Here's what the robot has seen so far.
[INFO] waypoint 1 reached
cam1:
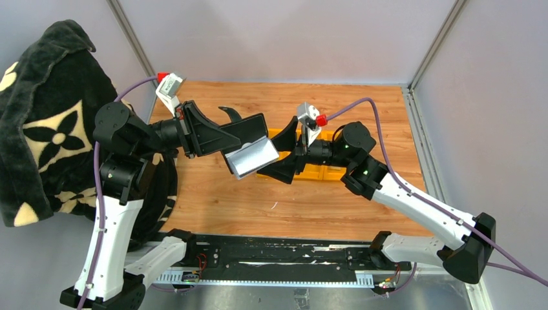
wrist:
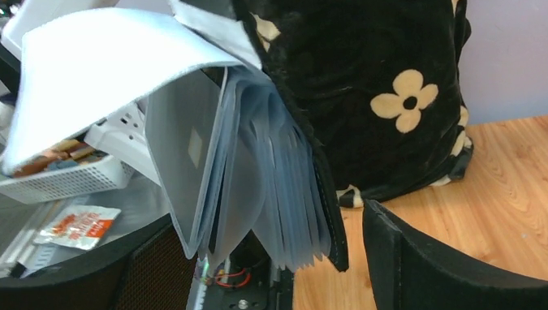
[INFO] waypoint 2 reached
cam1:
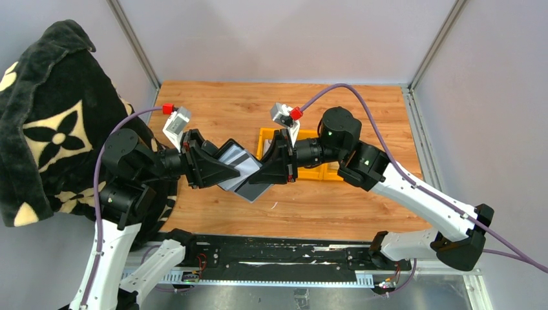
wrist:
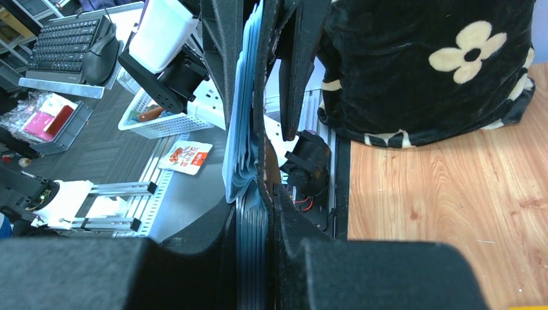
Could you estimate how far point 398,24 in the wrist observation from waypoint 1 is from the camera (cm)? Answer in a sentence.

That's 42.2 cm.

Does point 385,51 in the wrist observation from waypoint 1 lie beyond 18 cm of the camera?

yes

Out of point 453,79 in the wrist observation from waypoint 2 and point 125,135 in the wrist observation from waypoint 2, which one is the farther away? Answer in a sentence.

Point 125,135 in the wrist observation from waypoint 2 is more distant.

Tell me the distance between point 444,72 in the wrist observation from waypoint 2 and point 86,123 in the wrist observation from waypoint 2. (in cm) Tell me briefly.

Around 372.3 cm.

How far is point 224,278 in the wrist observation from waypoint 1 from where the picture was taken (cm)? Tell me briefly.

About 57.0 cm from the camera.

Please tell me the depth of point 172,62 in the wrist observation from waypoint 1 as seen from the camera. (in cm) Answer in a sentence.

I'd estimate 8.5 cm.

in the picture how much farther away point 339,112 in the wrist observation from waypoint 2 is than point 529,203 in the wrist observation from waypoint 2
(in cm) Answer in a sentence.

It's 19.5 cm farther away.

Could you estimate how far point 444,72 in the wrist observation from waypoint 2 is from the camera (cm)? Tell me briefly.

Looks like 42.4 cm.

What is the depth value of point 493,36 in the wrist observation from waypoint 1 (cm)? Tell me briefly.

About 61.6 cm from the camera.

